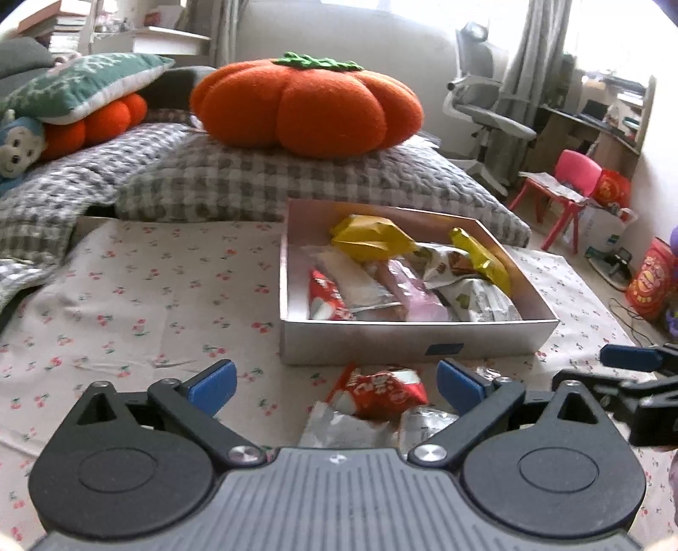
Query: From the camera, how far is the spot at pixel (134, 261)?
Result: 11.8 in
Query: Determine whether the spot at pixel (534, 254) is located at a distance greater than 40 in from the camera. Yes or no?
Result: No
Query: Which has the larger distance to the camera, the spot at pixel (322, 176) or the spot at pixel (88, 324)?
Result: The spot at pixel (322, 176)
Query: how far the spot at pixel (134, 261) from the spot at pixel (322, 176)
Result: 10.2 in
